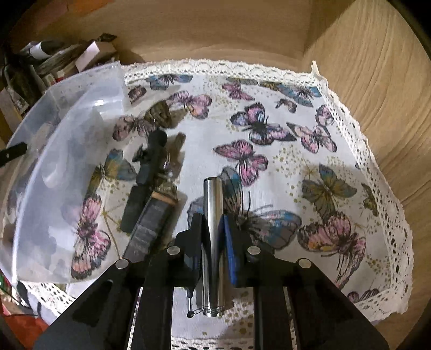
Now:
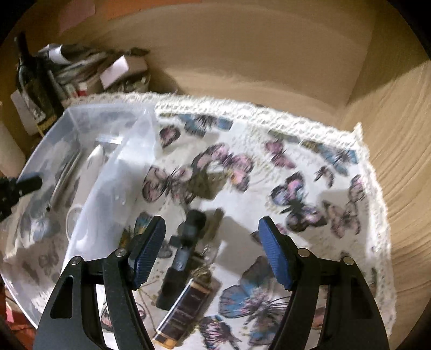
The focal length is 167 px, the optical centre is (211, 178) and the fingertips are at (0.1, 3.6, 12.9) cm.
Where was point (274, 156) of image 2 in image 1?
[231, 92]
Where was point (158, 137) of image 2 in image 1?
[127, 95]
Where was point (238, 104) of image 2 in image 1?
[195, 61]
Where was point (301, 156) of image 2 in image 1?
[259, 92]
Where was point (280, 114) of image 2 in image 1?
[235, 63]
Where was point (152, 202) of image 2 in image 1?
[120, 141]
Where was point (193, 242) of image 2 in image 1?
[154, 156]
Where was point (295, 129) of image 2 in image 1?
[252, 74]
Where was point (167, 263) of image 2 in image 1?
[132, 184]
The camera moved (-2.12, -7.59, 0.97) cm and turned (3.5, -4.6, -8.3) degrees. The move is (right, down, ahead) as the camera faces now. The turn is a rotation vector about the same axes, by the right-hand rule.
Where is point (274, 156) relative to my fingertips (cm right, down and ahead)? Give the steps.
In image 1: (231, 92)
Lens distortion: too large to triangulate
Depth ≈ 21.8 cm
Right of the camera ≈ 8.7 cm
Down from the camera ≈ -3.1 cm
From the fingertips = (right, down, depth) − fingertips = (8.7, -3.1, 21.8) − (0.1, 3.6, 12.9) = (8.6, -6.7, 8.9) cm
Would closing now pinch that exact spot? no
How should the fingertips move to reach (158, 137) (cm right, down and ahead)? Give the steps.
In image 1: (127, 95)
Lens distortion: too large to triangulate
Depth ≈ 19.9 cm
Right of the camera ≈ -6.6 cm
Down from the camera ≈ -5.2 cm
From the fingertips = (right, down, depth) − fingertips = (-6.6, -5.2, 19.9) − (0.1, 3.6, 12.9) = (-6.7, -8.8, 7.0) cm
Would closing now pinch that exact spot? no
